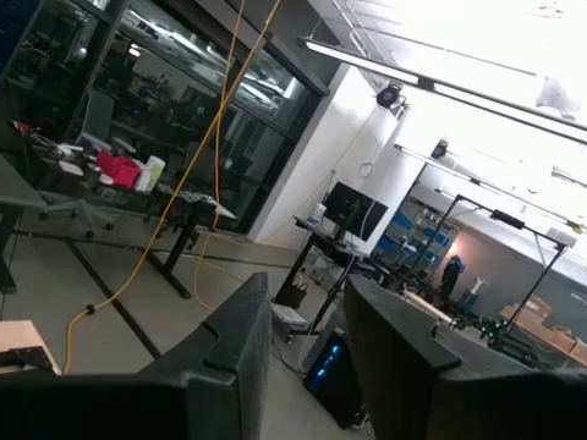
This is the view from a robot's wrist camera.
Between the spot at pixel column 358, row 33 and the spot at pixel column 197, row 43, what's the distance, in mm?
1925 mm

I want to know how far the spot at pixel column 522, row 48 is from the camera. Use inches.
128.8 in

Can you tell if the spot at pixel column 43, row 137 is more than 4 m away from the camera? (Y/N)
N

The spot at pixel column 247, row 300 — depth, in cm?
8.6 cm

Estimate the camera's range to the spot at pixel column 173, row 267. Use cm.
339.8 cm

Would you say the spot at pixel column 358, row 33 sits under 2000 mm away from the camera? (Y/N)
N

